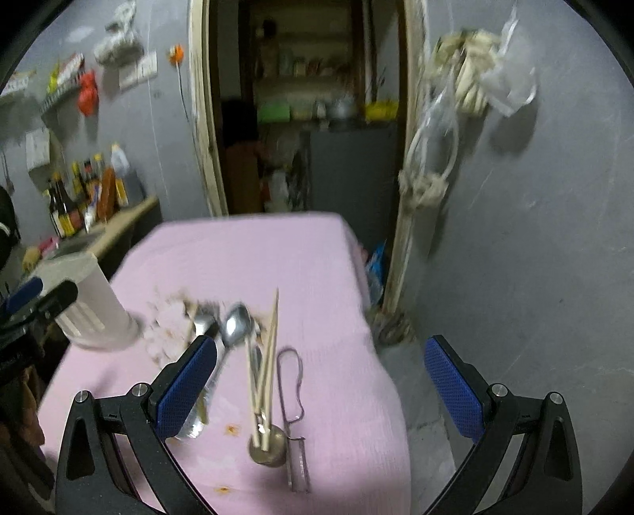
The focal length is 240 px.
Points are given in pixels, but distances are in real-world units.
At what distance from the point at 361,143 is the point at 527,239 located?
0.853 m

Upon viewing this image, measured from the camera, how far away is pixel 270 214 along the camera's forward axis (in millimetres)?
1722

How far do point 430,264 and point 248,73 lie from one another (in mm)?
1823

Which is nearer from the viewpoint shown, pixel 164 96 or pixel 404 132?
pixel 164 96

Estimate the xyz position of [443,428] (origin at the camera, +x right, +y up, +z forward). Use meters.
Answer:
(0.493, -0.635, 0.711)

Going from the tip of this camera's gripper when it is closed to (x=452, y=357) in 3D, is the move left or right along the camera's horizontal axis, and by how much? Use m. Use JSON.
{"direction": "right", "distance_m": 0.053}

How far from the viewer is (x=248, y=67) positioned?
4.344 ft

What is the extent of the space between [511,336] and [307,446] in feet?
1.886

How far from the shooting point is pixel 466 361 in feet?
2.162

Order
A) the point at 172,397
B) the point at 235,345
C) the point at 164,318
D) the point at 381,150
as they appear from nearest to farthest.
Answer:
the point at 172,397 < the point at 235,345 < the point at 164,318 < the point at 381,150

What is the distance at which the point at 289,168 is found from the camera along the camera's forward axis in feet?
5.849

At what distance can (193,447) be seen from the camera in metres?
0.159

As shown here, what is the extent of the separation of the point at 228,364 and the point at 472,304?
71.1 cm

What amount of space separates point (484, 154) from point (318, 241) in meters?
0.532

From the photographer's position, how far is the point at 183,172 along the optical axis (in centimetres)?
69.7

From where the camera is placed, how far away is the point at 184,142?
63.6cm

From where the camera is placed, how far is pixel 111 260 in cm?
63.5

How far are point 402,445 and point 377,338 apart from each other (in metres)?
0.946

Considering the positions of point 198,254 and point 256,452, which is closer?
point 256,452

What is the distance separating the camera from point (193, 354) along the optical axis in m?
0.087

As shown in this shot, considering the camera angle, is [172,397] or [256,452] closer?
[172,397]

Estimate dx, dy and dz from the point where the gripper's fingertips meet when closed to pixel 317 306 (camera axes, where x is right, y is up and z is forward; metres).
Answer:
(-0.003, -0.015, 0.189)

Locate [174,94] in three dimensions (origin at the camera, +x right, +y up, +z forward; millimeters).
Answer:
(-460, 553, 528)

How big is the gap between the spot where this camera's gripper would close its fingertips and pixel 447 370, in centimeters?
6.9

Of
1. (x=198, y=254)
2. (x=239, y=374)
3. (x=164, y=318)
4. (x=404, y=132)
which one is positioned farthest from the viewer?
(x=404, y=132)

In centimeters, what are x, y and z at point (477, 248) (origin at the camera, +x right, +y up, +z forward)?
(47.0, 5.7, 61.2)

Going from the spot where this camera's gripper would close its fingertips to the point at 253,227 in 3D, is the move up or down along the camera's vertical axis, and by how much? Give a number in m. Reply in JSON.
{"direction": "up", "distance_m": 0.118}
